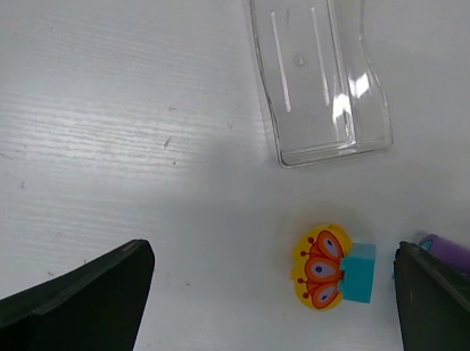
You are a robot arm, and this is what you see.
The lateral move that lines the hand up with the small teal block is 6 cm to the right.
